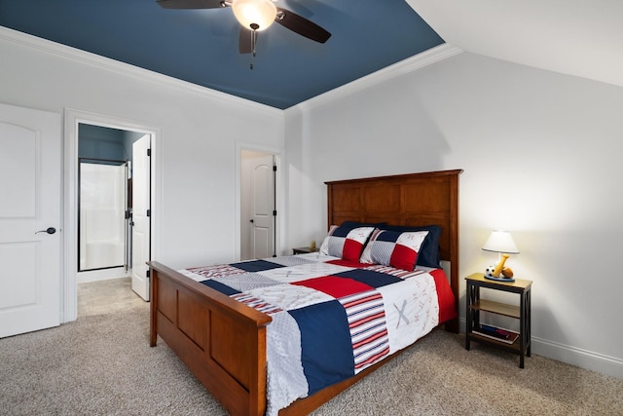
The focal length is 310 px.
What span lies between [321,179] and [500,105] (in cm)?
232

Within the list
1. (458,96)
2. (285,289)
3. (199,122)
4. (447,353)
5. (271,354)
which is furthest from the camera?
(199,122)

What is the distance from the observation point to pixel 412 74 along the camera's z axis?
3324 millimetres

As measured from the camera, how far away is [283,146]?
4996mm

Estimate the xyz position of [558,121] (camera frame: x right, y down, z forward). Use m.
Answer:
(1.95, -0.69, 2.41)

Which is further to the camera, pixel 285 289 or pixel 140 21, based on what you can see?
pixel 140 21

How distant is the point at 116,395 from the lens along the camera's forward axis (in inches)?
75.7

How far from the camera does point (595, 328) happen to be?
226 cm

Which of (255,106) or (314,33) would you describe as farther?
(255,106)

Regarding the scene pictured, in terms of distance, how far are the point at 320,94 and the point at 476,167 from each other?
2.35 metres

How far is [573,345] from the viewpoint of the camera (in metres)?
2.34

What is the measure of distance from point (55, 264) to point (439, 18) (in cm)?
403

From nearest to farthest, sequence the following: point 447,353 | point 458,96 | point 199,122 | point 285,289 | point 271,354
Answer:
point 271,354
point 285,289
point 447,353
point 458,96
point 199,122

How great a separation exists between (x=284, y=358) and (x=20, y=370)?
2146 mm

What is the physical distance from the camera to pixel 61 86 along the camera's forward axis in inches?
121

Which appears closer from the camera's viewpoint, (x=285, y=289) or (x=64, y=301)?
(x=285, y=289)

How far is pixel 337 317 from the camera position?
1.75 m

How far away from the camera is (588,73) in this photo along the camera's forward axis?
2.14 m

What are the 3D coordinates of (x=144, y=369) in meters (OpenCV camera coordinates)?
(-1.22, 1.18, 2.22)

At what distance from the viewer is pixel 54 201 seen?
2977mm

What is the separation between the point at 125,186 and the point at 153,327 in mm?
3532

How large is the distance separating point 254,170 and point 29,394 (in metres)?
4.05

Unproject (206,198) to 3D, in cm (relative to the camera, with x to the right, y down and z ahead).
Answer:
(-141, -13, 411)
